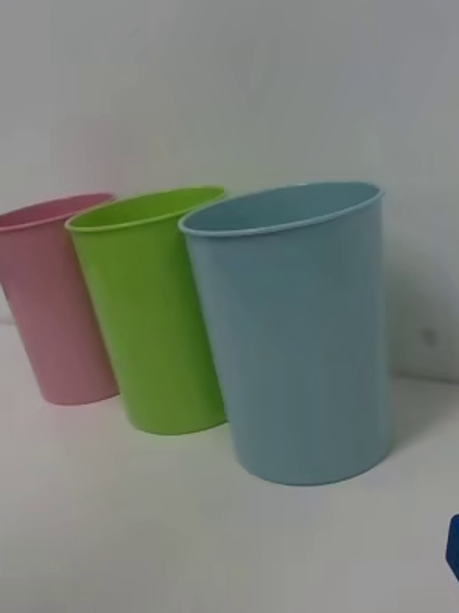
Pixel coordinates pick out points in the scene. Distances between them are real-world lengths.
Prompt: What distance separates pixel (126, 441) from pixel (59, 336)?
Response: 15.2 cm

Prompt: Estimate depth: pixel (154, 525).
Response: Estimated at 48.7 cm.

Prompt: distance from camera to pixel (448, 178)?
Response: That's 56.1 cm.

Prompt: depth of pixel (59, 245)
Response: Maybe 65.2 cm.

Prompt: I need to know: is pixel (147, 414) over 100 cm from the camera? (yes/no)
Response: no

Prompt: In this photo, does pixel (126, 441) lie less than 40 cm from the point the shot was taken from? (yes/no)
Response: no

